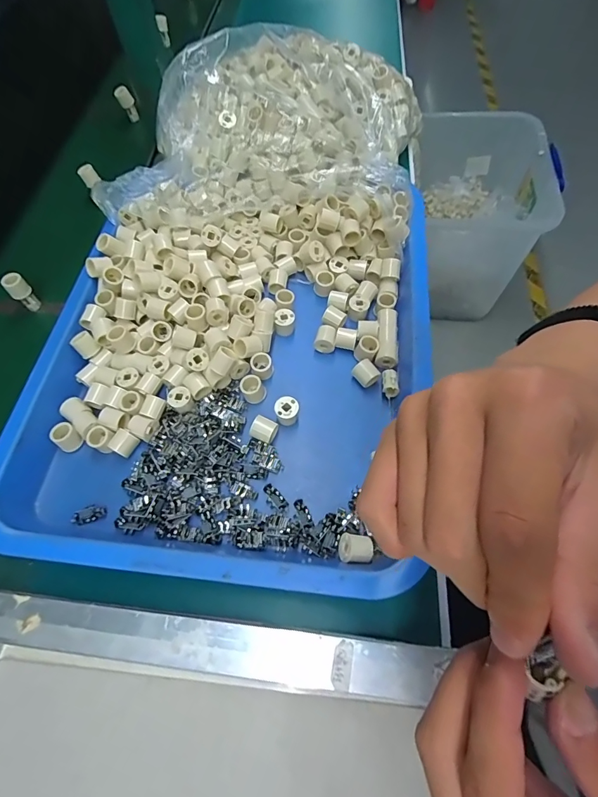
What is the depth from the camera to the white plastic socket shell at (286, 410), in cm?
35.3
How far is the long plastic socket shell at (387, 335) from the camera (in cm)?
38.6
